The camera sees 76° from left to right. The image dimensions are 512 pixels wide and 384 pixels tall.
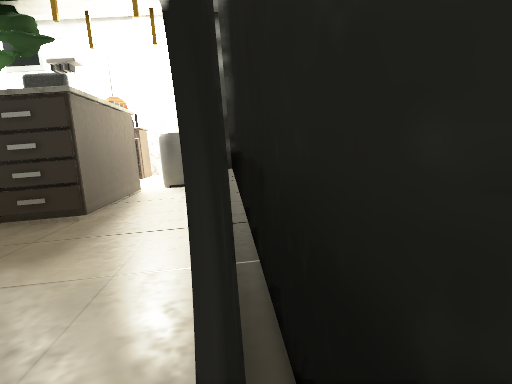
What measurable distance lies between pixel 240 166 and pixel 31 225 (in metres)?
1.40

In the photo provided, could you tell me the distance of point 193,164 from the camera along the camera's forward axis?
0.03 m

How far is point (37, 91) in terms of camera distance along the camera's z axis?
7.093 feet

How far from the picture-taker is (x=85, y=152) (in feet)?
7.81

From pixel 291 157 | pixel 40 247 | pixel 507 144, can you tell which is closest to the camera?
pixel 507 144

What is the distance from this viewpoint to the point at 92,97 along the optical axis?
255.0cm

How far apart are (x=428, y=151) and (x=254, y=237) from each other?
1165 mm

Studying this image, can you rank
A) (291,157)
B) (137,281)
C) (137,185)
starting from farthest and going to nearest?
(137,185) → (137,281) → (291,157)

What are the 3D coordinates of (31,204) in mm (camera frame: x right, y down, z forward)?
(-1544, 86, 2247)

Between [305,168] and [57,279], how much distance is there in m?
1.08

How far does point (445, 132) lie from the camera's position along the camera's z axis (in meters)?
0.12

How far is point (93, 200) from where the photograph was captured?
8.020ft

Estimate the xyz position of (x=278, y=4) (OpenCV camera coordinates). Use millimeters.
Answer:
(27, -225, 392)

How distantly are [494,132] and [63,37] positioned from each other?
20.734 ft

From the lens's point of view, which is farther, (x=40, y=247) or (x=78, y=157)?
(x=78, y=157)

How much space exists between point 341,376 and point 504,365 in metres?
0.20

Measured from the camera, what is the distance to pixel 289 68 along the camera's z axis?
362mm

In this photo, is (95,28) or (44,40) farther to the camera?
(95,28)

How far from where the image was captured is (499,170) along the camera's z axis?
0.308ft

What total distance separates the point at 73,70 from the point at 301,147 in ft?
15.59

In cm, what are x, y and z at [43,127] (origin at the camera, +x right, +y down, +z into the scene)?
(-142.6, -43.3, 219.2)

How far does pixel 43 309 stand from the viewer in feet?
2.84

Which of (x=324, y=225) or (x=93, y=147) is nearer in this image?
(x=324, y=225)
